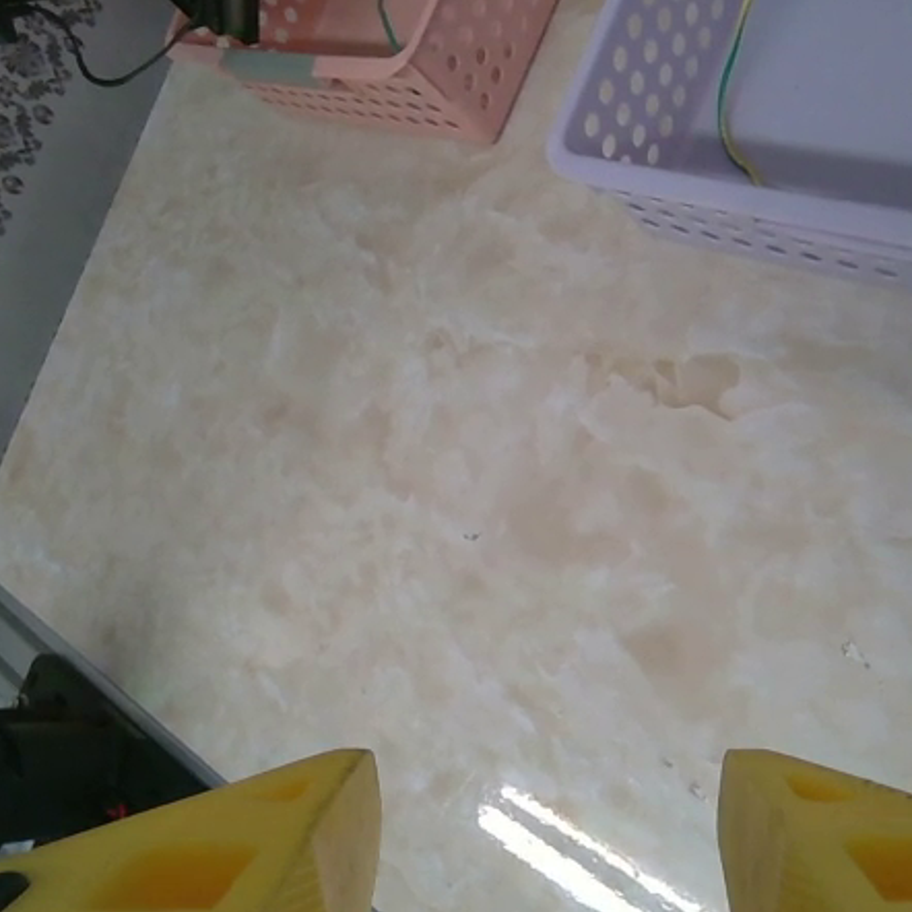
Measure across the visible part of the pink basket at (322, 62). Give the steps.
Physical size: about 19.3 cm
Edges: (192, 60), (531, 60)
Size in pixels = 531 - 192 = 339 px
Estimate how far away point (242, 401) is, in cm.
49.7
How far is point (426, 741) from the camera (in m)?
0.380
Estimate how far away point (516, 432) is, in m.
0.393
